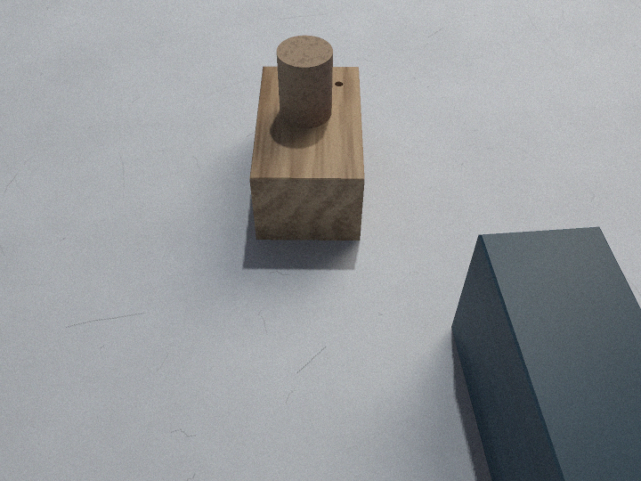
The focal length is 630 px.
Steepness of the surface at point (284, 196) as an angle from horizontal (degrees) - 90 degrees
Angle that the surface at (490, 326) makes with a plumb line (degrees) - 0 degrees
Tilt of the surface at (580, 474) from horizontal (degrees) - 0 degrees
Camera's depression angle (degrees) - 49 degrees
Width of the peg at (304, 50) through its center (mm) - 24mm
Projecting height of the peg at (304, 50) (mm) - 33mm
